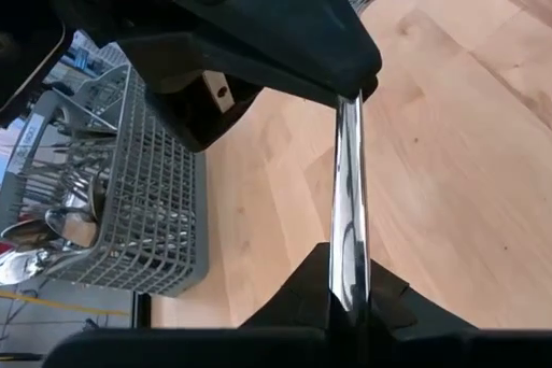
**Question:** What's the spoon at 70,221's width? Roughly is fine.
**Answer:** Around 3 centimeters

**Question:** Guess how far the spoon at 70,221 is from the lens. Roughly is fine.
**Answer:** Around 33 centimeters

